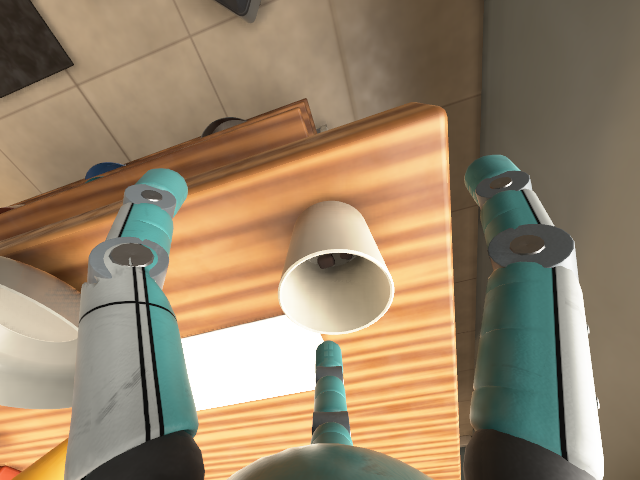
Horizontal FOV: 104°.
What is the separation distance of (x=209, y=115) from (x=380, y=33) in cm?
71.8

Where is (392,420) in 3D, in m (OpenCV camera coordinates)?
(0.139, 0.345, 0.477)

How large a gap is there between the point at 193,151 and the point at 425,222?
485 millimetres

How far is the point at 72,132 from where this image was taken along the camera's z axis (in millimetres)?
1049

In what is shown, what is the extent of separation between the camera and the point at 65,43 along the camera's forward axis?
894 millimetres

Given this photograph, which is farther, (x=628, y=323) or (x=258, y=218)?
(x=628, y=323)

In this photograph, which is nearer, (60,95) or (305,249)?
(305,249)

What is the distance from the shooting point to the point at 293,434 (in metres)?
0.50

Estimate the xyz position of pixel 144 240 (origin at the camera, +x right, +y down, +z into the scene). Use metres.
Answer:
(-0.052, 0.000, 0.074)

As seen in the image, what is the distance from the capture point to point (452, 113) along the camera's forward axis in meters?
1.03

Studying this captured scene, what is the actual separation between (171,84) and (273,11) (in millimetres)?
466

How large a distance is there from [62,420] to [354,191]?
26.56 inches

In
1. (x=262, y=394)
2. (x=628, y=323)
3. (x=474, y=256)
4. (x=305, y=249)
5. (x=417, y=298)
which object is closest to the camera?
(x=305, y=249)

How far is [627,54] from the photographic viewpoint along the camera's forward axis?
19.88 inches

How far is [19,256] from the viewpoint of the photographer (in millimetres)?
268

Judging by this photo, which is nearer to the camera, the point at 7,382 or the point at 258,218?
the point at 258,218

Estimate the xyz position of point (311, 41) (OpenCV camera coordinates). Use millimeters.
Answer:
(-31, -716, 899)

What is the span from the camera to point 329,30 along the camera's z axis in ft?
2.90

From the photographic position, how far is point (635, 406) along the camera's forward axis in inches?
27.41

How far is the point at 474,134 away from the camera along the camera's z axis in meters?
1.07

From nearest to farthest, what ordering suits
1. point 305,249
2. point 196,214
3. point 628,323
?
point 305,249 → point 196,214 → point 628,323

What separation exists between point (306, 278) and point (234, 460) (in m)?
0.60

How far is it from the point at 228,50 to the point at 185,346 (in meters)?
1.02
